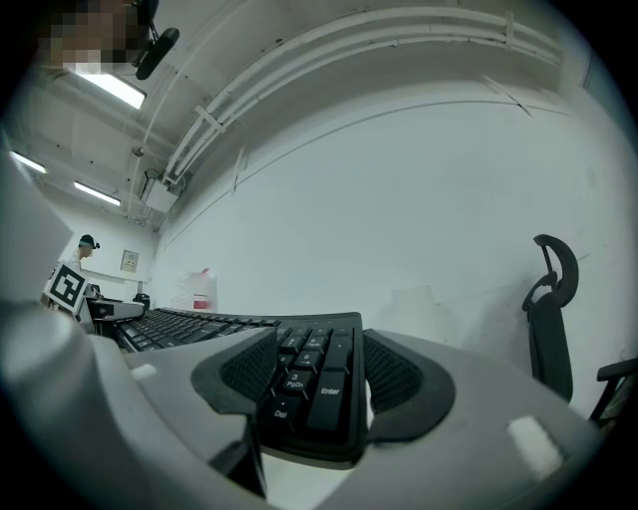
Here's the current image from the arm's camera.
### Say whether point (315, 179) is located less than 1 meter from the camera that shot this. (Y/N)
Y

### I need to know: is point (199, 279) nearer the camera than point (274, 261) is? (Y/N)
N

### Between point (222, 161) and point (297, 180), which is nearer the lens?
point (297, 180)

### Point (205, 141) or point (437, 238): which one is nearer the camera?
point (437, 238)

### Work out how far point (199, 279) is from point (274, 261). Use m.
0.69

